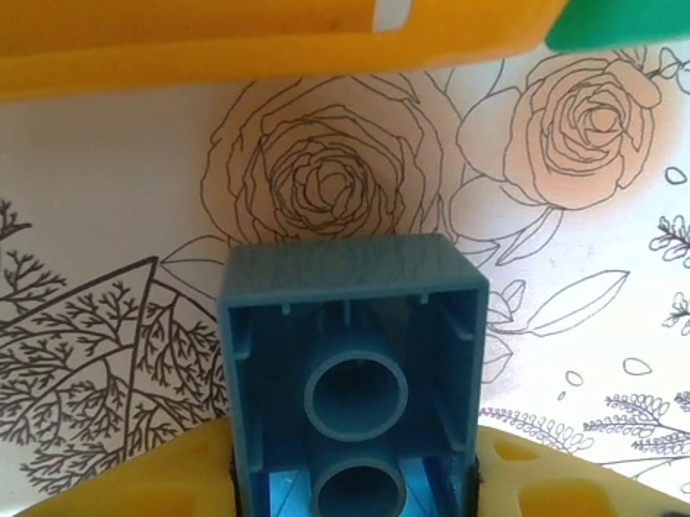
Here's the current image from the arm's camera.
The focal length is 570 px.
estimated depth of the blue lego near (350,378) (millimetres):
81
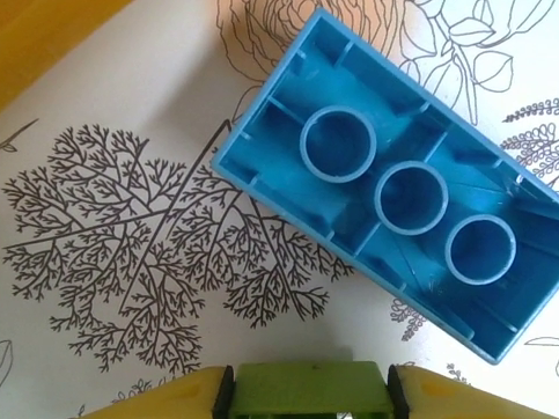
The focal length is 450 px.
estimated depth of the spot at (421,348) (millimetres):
105
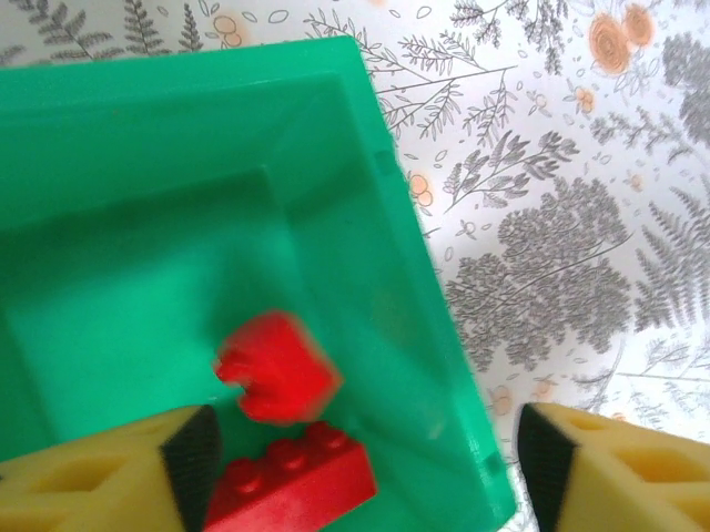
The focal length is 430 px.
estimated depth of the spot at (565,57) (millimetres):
268
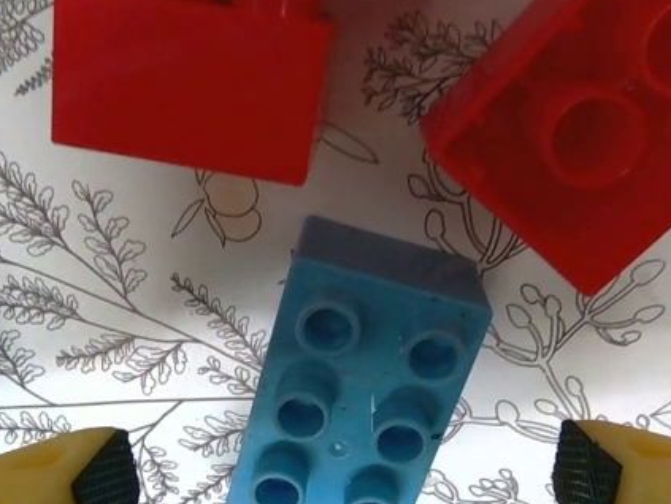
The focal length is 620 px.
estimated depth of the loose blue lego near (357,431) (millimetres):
105
